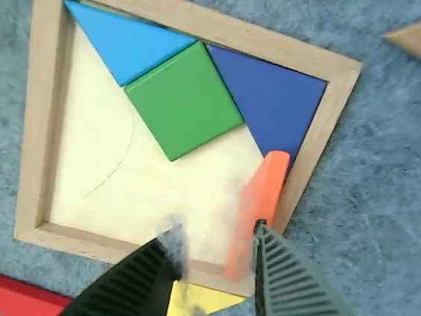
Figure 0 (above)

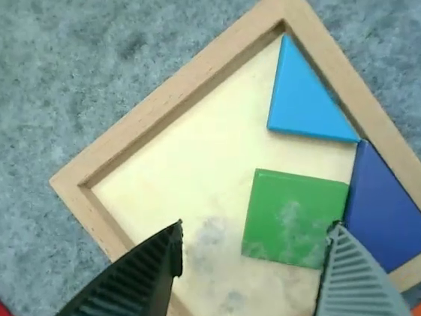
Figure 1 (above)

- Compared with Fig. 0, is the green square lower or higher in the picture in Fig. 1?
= lower
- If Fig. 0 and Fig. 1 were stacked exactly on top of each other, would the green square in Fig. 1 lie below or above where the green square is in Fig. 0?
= below
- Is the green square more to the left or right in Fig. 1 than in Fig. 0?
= right
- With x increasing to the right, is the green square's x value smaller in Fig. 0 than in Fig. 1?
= yes
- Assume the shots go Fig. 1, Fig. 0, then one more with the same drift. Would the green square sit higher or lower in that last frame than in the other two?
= higher
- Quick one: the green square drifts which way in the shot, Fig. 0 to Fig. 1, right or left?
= right
